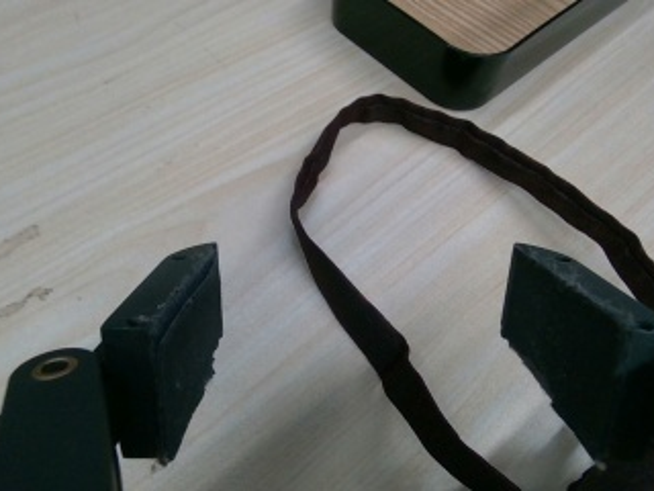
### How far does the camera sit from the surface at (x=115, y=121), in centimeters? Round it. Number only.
19

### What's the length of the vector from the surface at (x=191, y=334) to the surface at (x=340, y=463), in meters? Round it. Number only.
0.08

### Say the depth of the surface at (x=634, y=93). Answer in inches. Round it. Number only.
8

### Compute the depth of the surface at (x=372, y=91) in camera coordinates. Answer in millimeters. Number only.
203

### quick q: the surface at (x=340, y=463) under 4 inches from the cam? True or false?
False

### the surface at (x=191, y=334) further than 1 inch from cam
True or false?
True

